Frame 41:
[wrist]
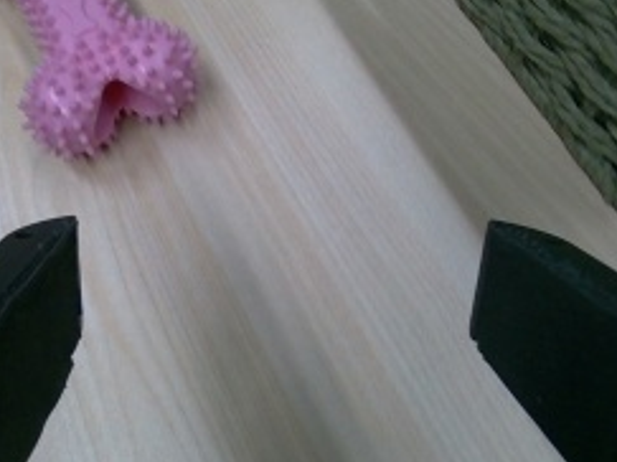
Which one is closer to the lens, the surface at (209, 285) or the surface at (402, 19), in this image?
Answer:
surface at (209, 285)
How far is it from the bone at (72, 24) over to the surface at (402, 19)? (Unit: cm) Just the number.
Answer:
11.4
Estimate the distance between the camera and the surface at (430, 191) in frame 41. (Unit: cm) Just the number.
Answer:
18.1
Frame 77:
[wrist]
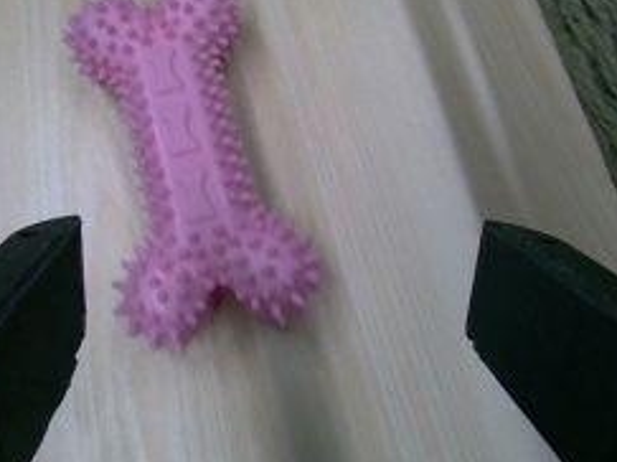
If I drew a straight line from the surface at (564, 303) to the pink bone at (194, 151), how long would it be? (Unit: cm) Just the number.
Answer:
10.4
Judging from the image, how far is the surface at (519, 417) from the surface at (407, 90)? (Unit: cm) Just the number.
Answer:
10.7
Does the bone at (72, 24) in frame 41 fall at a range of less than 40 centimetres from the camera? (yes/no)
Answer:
Yes.
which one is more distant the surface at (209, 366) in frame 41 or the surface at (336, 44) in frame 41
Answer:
surface at (336, 44) in frame 41
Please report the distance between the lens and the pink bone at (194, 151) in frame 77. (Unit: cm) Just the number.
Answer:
15.4
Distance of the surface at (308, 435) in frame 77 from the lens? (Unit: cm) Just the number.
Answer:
16.6
